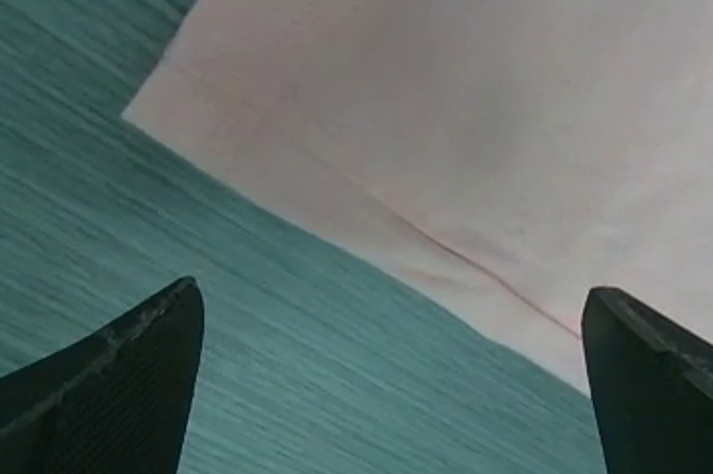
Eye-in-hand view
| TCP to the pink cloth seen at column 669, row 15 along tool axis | 0.060 meters |
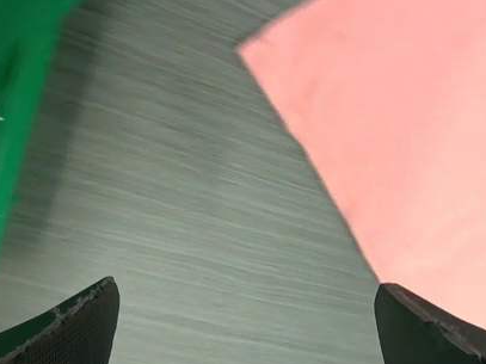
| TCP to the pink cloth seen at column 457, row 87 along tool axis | 0.232 meters |
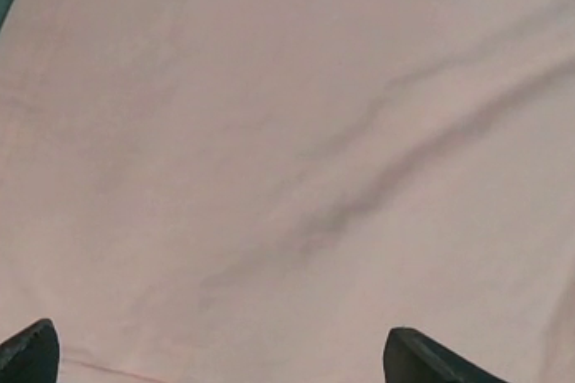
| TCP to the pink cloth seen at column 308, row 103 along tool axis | 0.198 meters |
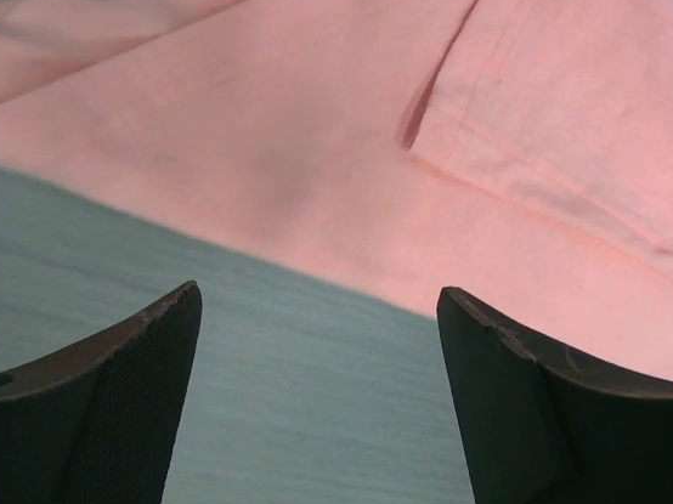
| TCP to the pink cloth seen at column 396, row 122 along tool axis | 0.104 meters |
